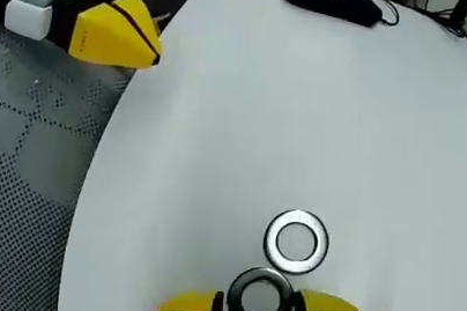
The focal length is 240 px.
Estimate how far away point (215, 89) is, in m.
0.171
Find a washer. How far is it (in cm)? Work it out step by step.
Location: (306, 219)
Endpoints: (296, 209), (296, 273)
Apparent span = 273 - 209 = 64 px
True span ~ 3.6 cm
Depth = focal length * true span / apparent span = 240 * 3.6 / 64 = 13.5 cm
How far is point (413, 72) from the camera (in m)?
0.179
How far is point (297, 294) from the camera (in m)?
0.103
